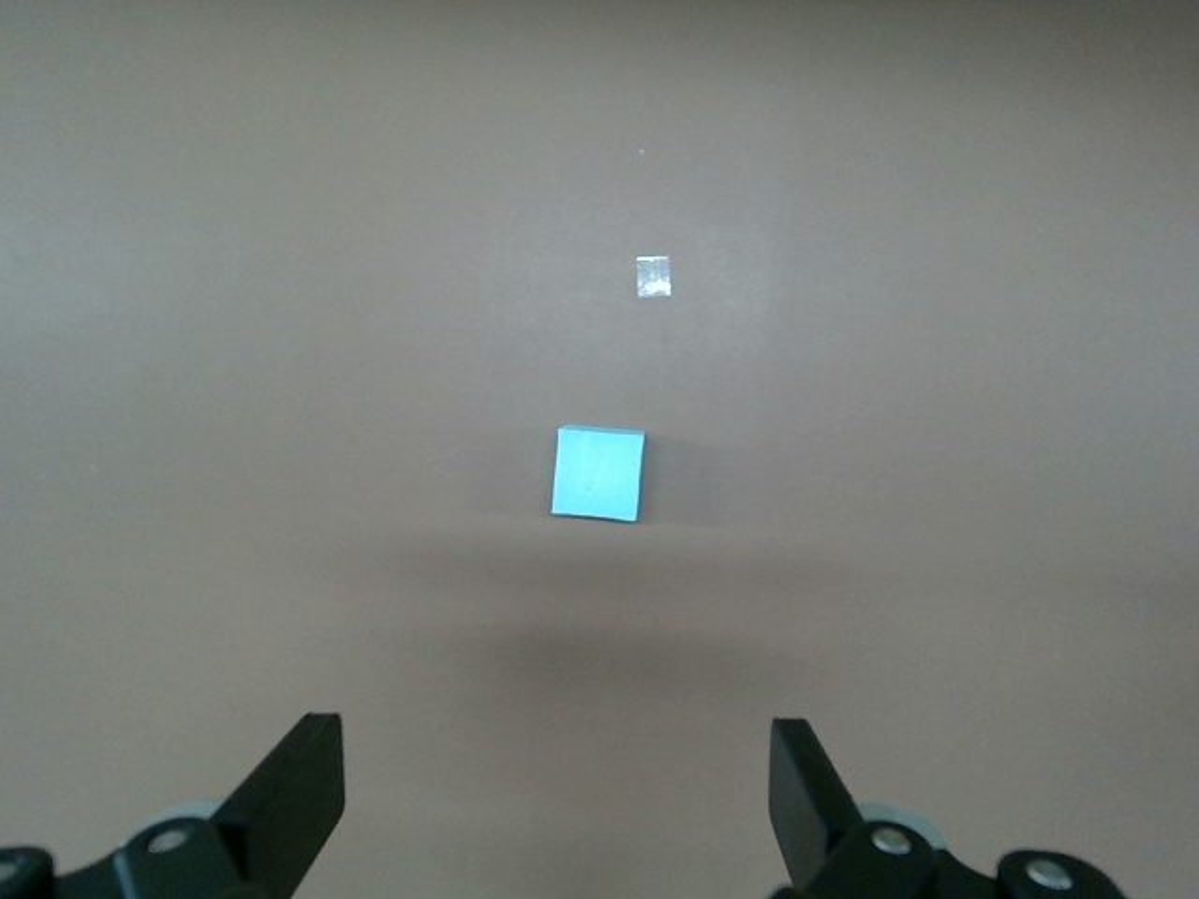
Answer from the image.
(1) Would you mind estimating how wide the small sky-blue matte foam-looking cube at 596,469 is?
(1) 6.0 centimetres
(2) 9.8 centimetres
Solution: 1
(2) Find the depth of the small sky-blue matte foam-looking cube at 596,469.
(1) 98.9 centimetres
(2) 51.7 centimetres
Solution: 2
